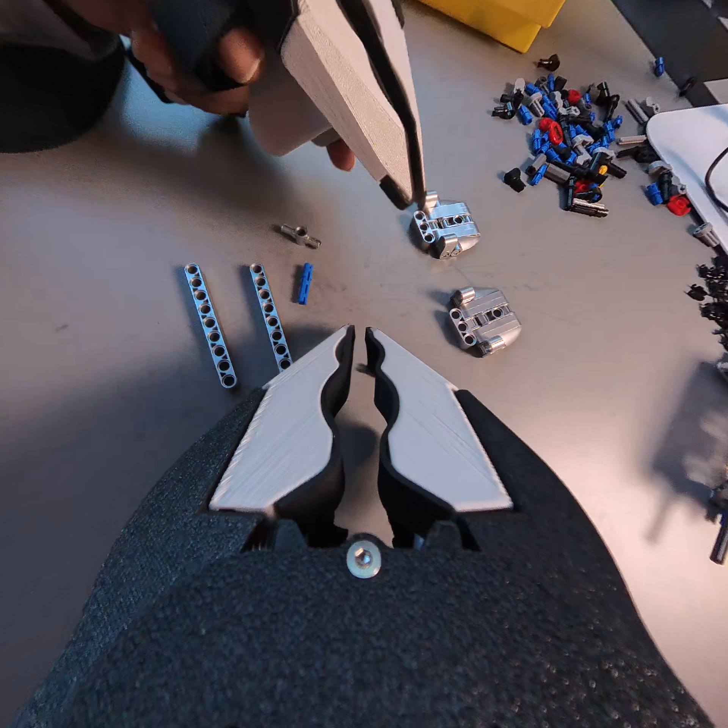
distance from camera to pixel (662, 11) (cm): 30
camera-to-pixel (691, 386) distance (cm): 19
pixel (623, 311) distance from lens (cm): 20
